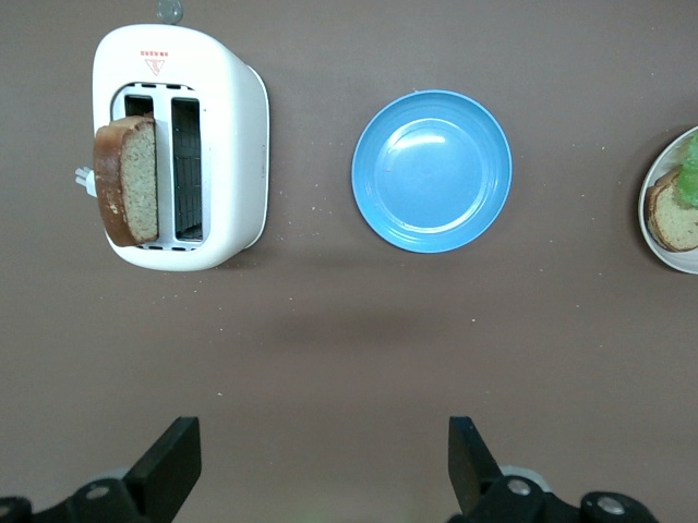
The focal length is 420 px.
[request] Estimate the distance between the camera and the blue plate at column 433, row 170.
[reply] 53.6cm
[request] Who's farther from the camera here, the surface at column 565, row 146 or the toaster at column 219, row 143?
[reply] the surface at column 565, row 146
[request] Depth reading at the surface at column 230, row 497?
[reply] 65.2cm
